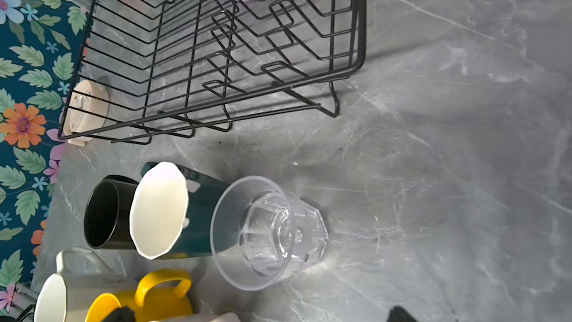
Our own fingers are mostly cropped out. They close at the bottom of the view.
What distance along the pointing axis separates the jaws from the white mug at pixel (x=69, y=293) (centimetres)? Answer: approx. 16.7 centimetres
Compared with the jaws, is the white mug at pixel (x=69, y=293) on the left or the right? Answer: left
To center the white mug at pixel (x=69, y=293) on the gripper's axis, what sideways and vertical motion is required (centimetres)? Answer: 21.3 centimetres left, 19.0 centimetres down
